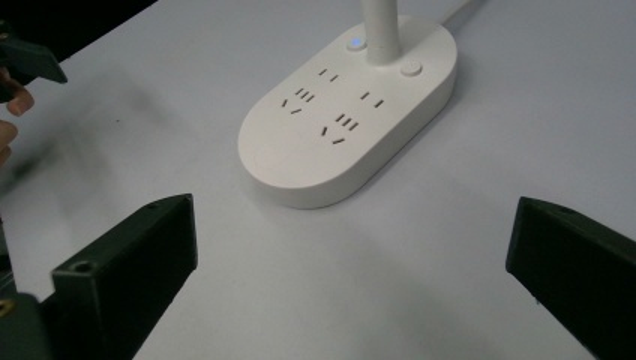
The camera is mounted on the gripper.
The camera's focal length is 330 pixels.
Prompt: the spot at (344, 65) further from lens than the spot at (215, 122)
Response: nope

Prompt: the spot at (354, 111) further from lens than the spot at (506, 39)
Response: nope

Prompt: the spot at (69, 303) further from lens than the spot at (251, 312)
Response: nope

Prompt: Range to the spot at (623, 179) in cm?
Response: Roughly 18.0 cm.

Prompt: How far would I have to move to get from the spot at (623, 179) to the spot at (215, 122) in a straight line in cm?
Response: Straight line: 29.0 cm.

Prompt: Measure the straight-line distance from the spot at (506, 39) to the spot at (344, 65). Give it in cm.
Response: About 13.3 cm.

Prompt: Roughly how far is the spot at (251, 312) from the spot at (69, 303) in the actual scene in cm?
Response: Approximately 15.4 cm.

